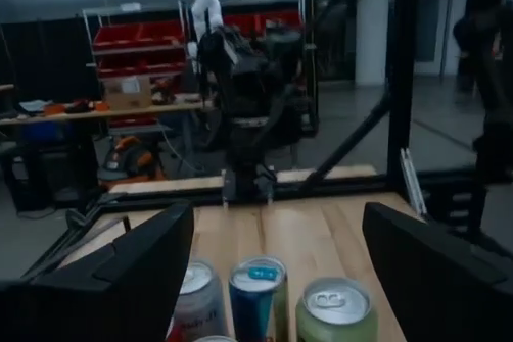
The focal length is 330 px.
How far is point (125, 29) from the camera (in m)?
4.523
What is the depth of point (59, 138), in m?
3.195
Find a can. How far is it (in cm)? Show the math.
Location: (260, 276)
Edges: (230, 299), (287, 299)
Size in pixels = 287 − 230 = 57 px
Actual size ≈ 5.0 cm
Distance from the camera = focal length × actual size ÷ size in pixels = 330 × 5.0 ÷ 57 = 28.9 cm
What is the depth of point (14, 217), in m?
2.923
